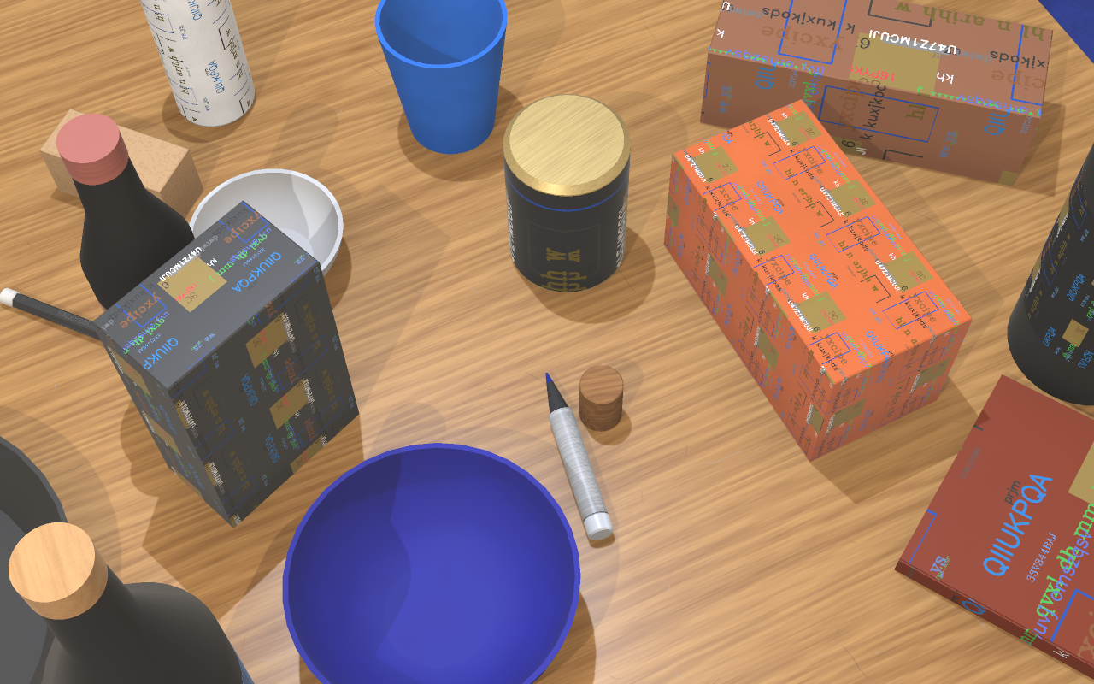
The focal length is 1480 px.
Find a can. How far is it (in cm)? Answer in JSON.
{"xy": [567, 191], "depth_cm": 83.7}
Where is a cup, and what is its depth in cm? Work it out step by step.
Pixel: (445, 91)
Edge pixels: (392, 76), (499, 76)
Size in the image = 499 - 392 = 107 px
Real size: about 6.7 cm
Depth = focal length * real size / size in the image = 1480 * 6.7 / 107 = 92.7 cm
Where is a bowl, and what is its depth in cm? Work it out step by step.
Pixel: (432, 572)
Edge pixels: (285, 563), (579, 563)
Size in the image = 579 - 285 = 294 px
Real size: about 15.4 cm
Depth = focal length * real size / size in the image = 1480 * 15.4 / 294 = 77.5 cm
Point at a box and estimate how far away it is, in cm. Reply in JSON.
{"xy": [233, 361], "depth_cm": 74.1}
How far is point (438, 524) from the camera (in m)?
0.84
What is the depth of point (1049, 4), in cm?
200.1
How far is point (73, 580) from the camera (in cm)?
51.5
